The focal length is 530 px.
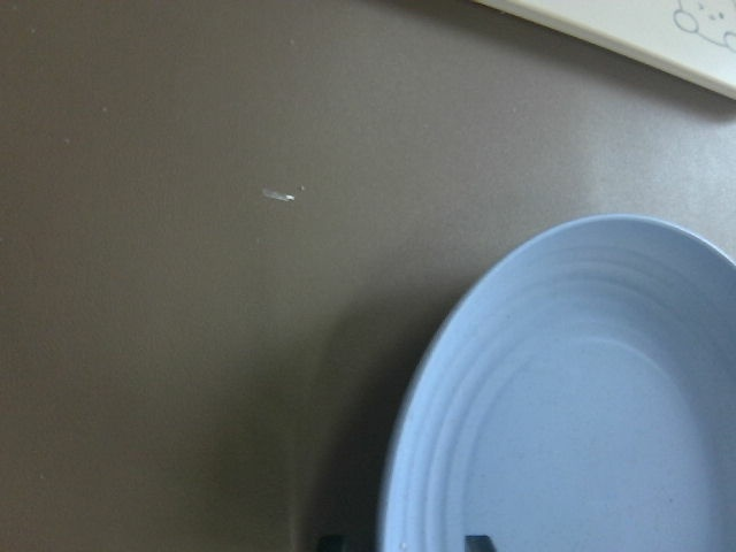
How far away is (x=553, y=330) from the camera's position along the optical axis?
0.218 meters

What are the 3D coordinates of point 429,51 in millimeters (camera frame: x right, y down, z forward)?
(25, -94, 221)

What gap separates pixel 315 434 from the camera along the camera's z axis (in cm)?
17.6

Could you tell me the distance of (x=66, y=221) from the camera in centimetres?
15.6

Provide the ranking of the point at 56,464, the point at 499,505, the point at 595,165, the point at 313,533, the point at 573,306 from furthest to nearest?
the point at 595,165 → the point at 573,306 → the point at 499,505 → the point at 313,533 → the point at 56,464

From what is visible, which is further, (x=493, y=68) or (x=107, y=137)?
(x=493, y=68)

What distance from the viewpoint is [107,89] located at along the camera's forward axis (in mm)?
167

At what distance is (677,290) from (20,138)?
25.3 centimetres

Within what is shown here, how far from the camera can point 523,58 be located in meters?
0.243

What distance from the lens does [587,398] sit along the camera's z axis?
8.74 inches

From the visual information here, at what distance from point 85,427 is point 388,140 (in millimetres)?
140

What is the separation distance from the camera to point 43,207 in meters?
0.154

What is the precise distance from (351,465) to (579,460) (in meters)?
0.098

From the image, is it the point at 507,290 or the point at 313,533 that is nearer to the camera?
the point at 313,533

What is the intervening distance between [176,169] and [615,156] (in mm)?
201

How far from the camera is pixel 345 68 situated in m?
0.203

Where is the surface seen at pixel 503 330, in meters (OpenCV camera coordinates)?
(0.051, 0.020, 0.203)

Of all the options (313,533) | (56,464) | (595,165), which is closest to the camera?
(56,464)

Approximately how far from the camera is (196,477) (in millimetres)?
159

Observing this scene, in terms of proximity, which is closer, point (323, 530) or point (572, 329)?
point (323, 530)

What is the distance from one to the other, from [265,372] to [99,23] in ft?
0.402

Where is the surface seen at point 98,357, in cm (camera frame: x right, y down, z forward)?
(-7.8, 2.2, 15.3)

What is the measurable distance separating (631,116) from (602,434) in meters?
0.156
